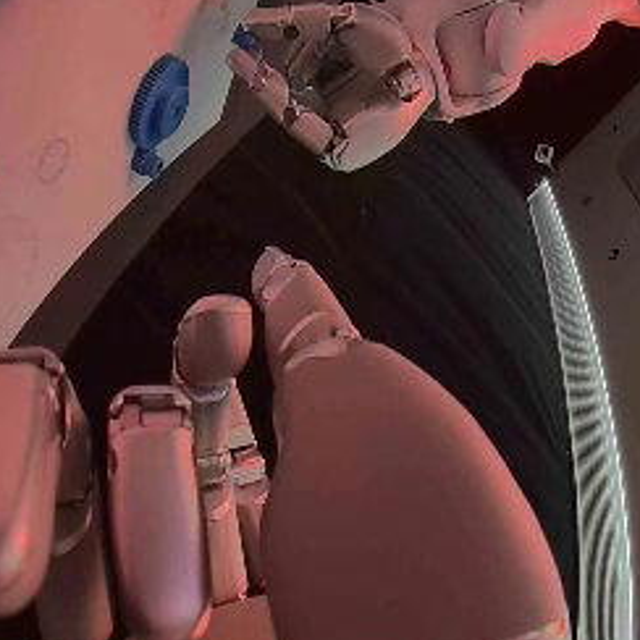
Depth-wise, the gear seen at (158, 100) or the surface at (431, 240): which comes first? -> gear seen at (158, 100)
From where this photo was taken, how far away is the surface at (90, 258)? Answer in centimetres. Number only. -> 28.8
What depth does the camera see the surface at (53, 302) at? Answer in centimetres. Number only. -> 24.9
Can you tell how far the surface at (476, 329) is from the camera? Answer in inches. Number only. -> 55.2
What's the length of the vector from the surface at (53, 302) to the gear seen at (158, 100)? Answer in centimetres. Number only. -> 15.9
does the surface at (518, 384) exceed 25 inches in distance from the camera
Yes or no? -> yes
